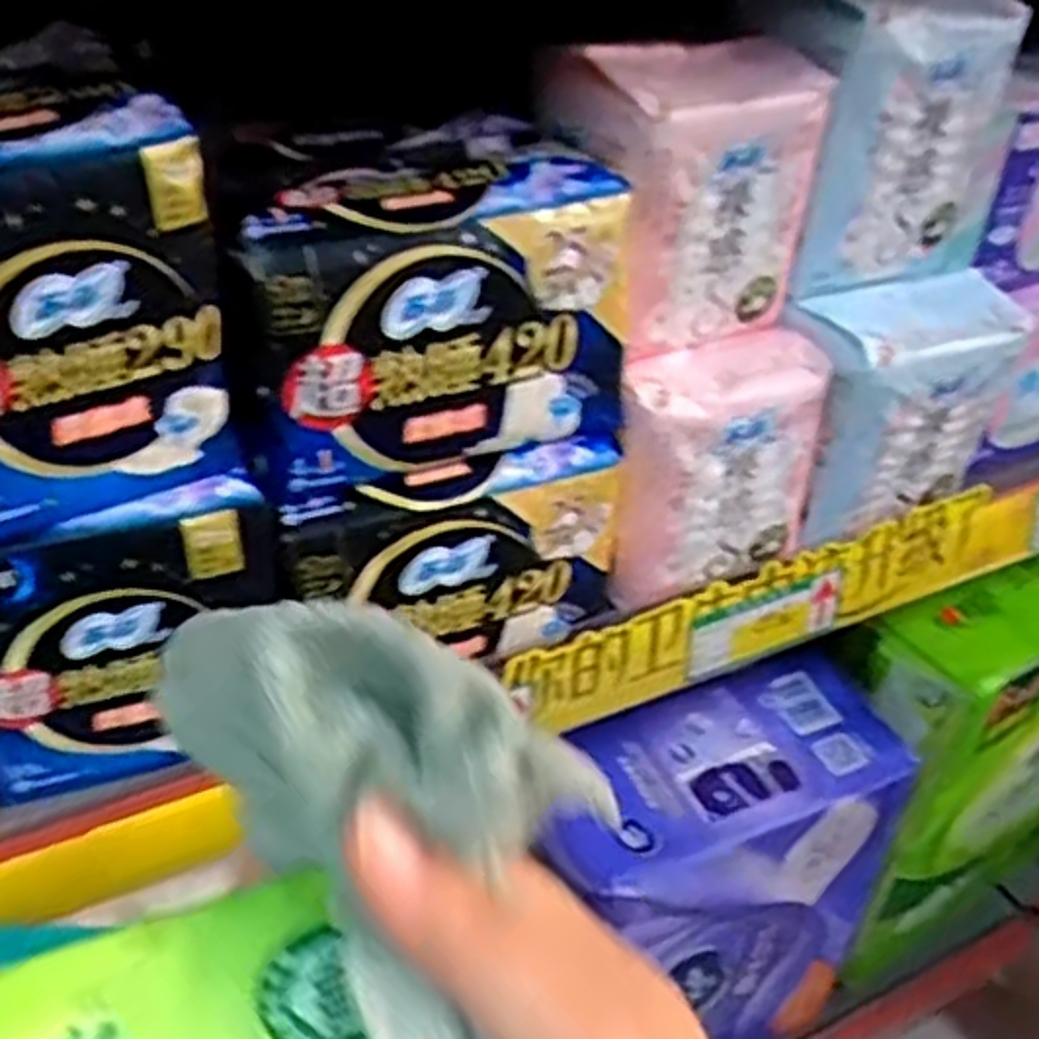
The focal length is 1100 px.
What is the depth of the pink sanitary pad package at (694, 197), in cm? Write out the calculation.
Endpoints: (683, 44), (683, 348)
Physical span: about 12.4 cm
Apparent span = 348 - 44 = 304 px
Depth = focal length * physical span / apparent span = 1100 * 12.4 / 304 = 44.9 cm
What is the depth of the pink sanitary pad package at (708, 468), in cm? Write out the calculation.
Endpoints: (808, 340), (622, 611)
Physical span: about 14.4 cm
Apparent span = sqrt((808 - 622)^2 + (611 - 340)^2) = 329 px
Depth = focal length * physical span / apparent span = 1100 * 14.4 / 329 = 48.1 cm
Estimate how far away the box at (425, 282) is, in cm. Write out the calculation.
Endpoints: (233, 302), (624, 305)
Physical span: about 14.8 cm
Apparent span = sqrt((624 - 233)^2 + (305 - 302)^2) = 391 px
Depth = focal length * physical span / apparent span = 1100 * 14.8 / 391 = 41.6 cm
